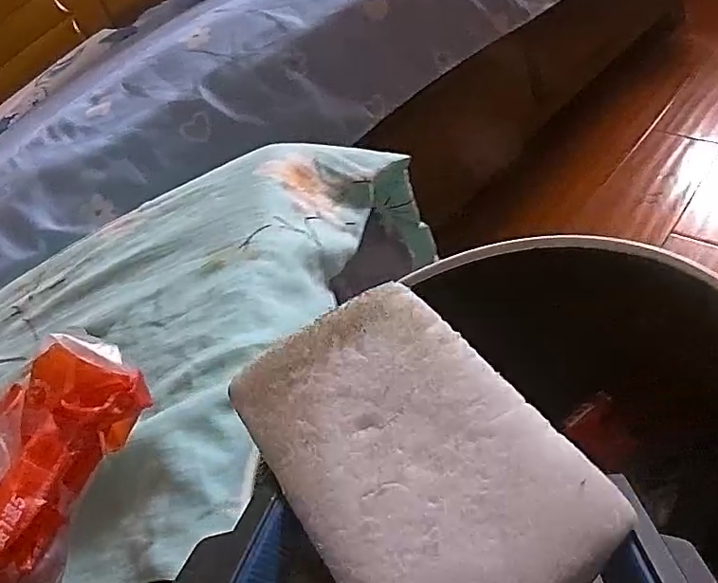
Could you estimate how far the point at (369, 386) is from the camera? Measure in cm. 11.6 centimetres, roughly.
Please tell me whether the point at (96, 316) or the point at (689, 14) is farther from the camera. The point at (689, 14), by depth.
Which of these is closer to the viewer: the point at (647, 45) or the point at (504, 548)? Closer: the point at (504, 548)
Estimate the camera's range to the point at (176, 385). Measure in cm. The depth is 23.6 centimetres.
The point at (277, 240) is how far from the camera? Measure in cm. Approximately 30.8 centimetres.
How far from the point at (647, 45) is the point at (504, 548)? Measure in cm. Roughly 156.6 centimetres.
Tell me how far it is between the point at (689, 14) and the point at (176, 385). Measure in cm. About 174.1 centimetres.
